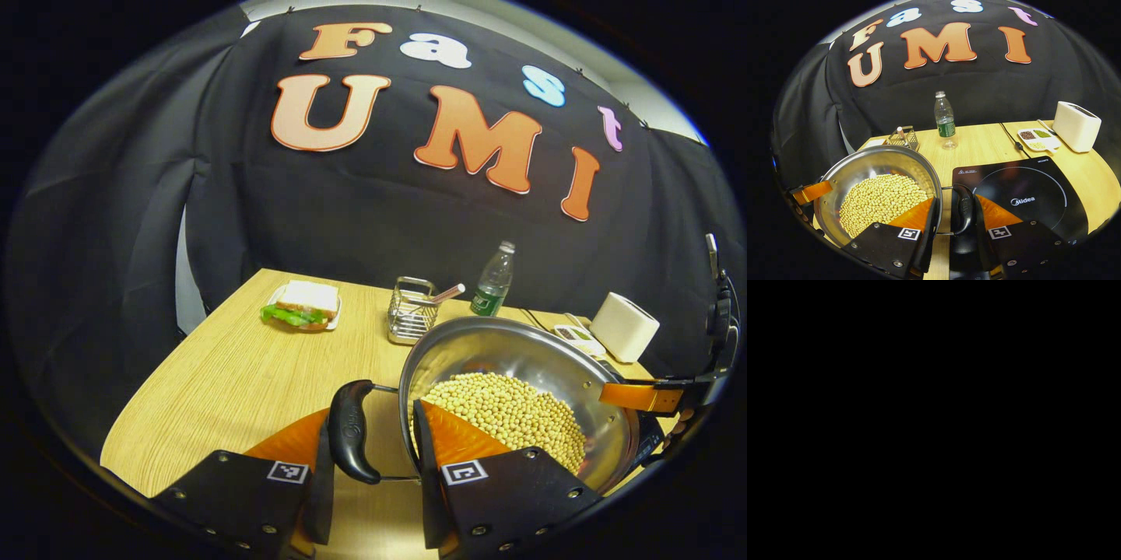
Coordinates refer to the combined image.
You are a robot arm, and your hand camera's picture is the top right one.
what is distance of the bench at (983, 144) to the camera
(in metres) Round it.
0.43
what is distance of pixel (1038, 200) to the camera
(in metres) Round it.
0.14
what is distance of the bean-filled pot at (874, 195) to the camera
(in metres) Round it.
0.22
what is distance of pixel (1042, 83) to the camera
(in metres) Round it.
0.41
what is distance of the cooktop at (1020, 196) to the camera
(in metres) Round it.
0.17
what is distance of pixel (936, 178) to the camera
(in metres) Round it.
0.16
